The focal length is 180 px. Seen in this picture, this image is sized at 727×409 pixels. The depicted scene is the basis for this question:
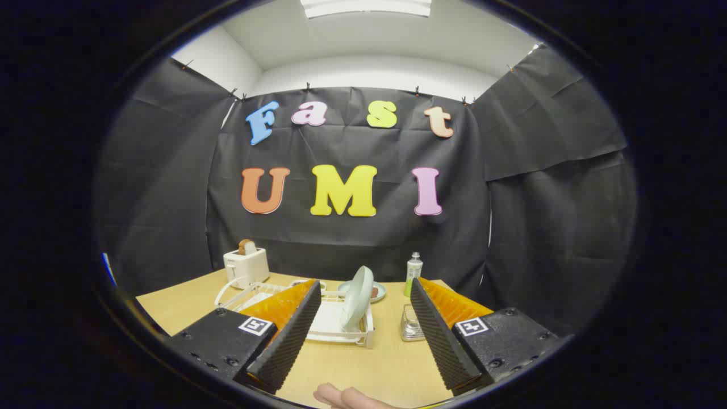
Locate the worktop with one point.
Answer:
(352,363)

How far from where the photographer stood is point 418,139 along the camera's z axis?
3.174ft

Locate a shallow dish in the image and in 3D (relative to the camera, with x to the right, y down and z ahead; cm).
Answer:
(377, 291), at (3.7, 38.1, 66.8)

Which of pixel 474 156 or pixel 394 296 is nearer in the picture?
pixel 394 296

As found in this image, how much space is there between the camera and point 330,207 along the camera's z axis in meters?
0.932

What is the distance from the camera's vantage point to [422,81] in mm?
1001

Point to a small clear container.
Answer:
(410, 329)

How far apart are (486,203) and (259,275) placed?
1.239m

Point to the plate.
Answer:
(359,304)

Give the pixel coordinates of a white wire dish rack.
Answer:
(335, 327)

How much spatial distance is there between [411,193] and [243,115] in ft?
4.354

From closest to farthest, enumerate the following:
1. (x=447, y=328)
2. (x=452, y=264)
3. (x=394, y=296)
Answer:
1. (x=447, y=328)
2. (x=394, y=296)
3. (x=452, y=264)

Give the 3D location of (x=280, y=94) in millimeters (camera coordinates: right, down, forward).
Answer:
(-630, -941, 938)

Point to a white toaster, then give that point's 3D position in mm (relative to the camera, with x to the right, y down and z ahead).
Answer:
[246, 266], at (-465, 249, 547)

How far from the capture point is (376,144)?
96.2 centimetres

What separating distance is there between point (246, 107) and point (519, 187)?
6.022 ft

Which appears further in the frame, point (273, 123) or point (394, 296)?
point (273, 123)

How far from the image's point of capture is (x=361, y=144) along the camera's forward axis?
0.959 metres

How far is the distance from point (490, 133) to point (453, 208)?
1.977ft

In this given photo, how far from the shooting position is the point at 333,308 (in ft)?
1.672

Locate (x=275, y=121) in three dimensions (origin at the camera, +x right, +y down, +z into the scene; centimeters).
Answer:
(-59.6, -64.1, 93.3)

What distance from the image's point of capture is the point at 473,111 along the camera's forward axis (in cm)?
94.2

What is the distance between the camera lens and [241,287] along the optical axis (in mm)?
523
